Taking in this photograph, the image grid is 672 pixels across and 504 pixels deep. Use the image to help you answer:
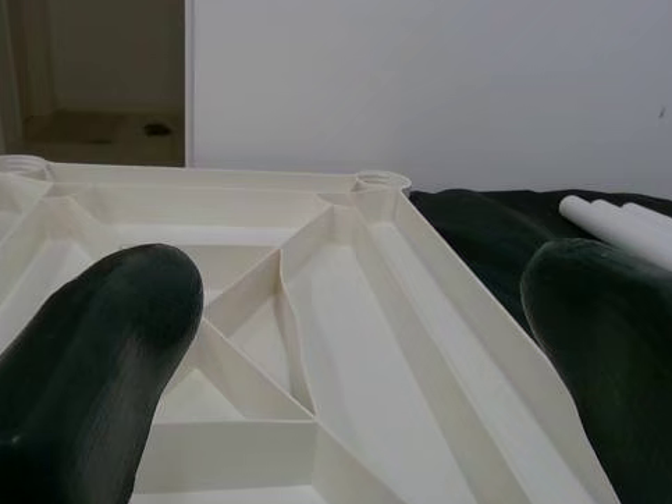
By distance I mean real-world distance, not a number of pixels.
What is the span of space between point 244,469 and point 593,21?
55.8 centimetres

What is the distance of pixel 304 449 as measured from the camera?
0.229 m

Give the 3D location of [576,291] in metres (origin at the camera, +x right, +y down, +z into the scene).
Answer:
(0.036, 0.006, 0.087)

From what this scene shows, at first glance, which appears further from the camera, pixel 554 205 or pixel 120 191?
pixel 554 205

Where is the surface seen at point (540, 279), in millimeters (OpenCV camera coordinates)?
(34, 4, 96)

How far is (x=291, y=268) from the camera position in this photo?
38.4 cm

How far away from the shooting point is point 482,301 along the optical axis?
1.114ft

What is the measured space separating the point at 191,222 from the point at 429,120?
0.883 feet

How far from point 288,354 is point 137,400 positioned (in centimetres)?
21.9

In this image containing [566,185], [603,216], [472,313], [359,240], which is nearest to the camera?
[472,313]

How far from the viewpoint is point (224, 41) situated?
495 mm

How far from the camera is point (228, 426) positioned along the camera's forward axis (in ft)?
0.745

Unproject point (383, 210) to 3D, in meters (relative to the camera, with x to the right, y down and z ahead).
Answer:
(0.042, -0.037, 0.504)

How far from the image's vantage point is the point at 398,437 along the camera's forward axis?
25.5 cm

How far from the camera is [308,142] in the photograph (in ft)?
1.835

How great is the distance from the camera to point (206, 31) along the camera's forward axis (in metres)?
0.488

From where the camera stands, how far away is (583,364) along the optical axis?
86 millimetres

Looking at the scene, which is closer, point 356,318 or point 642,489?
point 642,489

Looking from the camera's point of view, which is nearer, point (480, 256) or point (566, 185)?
point (480, 256)

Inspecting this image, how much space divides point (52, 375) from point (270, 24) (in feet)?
1.607

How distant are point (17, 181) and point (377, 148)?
0.331 meters

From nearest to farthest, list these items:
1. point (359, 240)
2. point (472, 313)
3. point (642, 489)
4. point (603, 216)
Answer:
point (642, 489) → point (472, 313) → point (359, 240) → point (603, 216)
